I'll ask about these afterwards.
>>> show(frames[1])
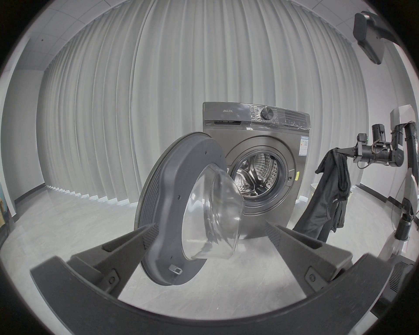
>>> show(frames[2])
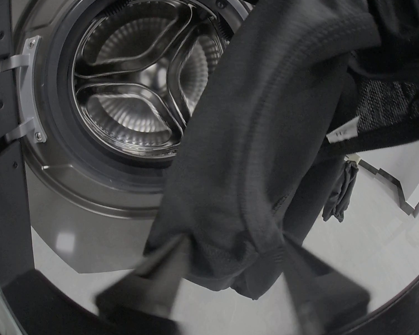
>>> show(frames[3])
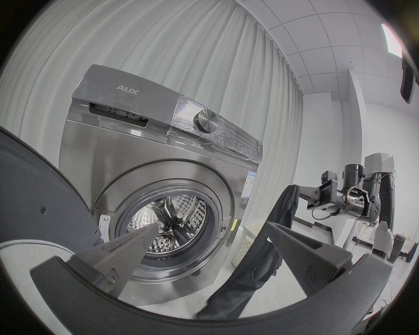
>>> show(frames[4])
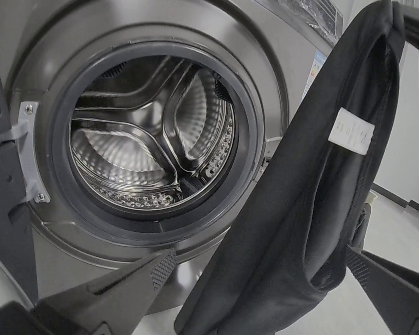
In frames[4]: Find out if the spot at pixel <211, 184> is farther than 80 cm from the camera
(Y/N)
N
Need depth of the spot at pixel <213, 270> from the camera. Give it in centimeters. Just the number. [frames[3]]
43.9
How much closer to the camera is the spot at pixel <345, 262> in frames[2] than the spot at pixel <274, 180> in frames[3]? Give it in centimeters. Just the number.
108.4
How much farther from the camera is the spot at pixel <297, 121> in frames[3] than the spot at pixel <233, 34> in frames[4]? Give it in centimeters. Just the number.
155.1
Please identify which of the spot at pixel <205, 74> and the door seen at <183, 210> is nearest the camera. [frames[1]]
door seen at <183, 210>
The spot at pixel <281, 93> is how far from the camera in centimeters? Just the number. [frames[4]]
29.0
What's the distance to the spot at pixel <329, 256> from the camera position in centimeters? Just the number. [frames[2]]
43.2
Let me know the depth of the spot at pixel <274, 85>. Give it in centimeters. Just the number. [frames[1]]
76.6
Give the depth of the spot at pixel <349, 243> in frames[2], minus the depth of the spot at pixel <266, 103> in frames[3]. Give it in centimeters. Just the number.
-64.0
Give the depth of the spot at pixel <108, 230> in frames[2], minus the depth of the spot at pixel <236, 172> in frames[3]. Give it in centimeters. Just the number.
-13.2
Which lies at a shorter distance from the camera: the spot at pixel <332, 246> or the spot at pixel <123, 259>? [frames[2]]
spot at pixel <123, 259>
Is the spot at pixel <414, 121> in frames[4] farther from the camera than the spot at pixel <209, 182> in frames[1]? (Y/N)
Y
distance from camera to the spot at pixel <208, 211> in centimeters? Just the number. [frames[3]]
38.0
